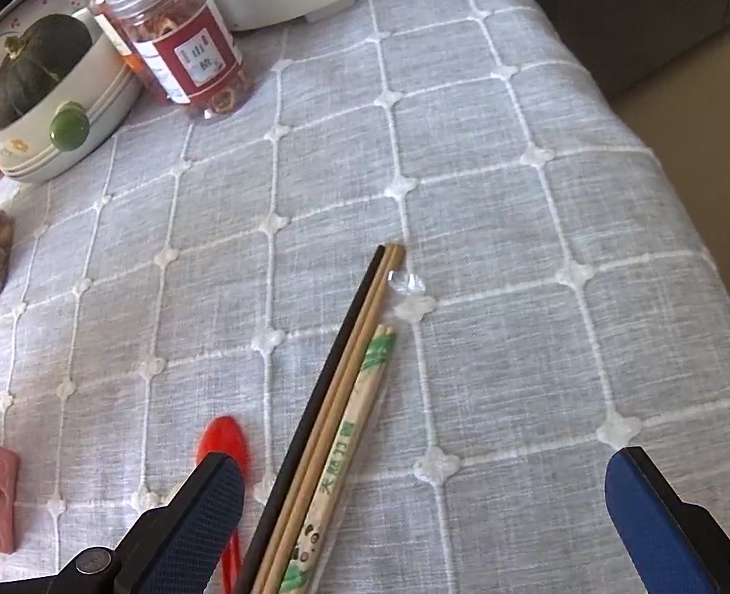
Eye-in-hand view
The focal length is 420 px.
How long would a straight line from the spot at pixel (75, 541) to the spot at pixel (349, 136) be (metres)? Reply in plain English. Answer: A straight line from the spot at pixel (75, 541) to the spot at pixel (349, 136) would be 0.281 metres long.
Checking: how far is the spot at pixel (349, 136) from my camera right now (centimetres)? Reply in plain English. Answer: The estimated depth of the spot at pixel (349, 136) from the camera is 28.7 centimetres.
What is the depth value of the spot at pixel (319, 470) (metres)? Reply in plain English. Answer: The estimated depth of the spot at pixel (319, 470) from the camera is 0.198 metres.
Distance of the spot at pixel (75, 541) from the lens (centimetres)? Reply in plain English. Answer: Looking through the camera, the spot at pixel (75, 541) is about 22.1 centimetres away.
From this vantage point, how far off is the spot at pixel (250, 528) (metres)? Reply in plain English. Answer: The distance between the lens and the spot at pixel (250, 528) is 0.198 metres.
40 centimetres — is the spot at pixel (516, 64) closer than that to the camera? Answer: Yep.
